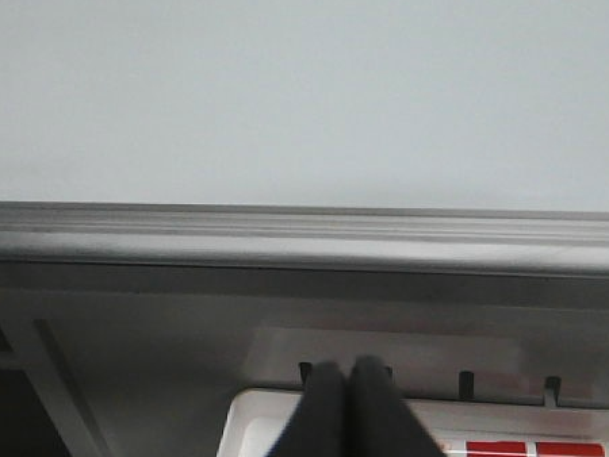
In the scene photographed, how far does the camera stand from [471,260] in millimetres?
236

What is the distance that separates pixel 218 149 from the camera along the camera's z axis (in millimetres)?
252

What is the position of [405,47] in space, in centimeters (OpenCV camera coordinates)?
(3.6, -6.4, 23.4)

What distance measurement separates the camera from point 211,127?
252mm

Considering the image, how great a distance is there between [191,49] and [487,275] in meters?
0.139

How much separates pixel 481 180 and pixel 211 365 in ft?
0.654

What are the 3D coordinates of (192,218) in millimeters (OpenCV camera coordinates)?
(-42, -4, 255)

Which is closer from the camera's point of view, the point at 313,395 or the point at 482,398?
the point at 313,395

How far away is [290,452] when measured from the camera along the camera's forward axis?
0.083 metres

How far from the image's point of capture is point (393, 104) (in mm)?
237

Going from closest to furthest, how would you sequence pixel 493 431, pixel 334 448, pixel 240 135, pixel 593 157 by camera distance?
pixel 334 448, pixel 593 157, pixel 240 135, pixel 493 431

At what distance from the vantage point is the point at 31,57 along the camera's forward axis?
26.4 centimetres

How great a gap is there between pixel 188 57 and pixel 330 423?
0.190 m

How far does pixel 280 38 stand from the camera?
0.799ft

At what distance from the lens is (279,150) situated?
0.248m

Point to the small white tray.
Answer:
[264, 426]

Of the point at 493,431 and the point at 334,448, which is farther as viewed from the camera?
the point at 493,431

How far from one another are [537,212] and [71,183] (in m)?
0.175
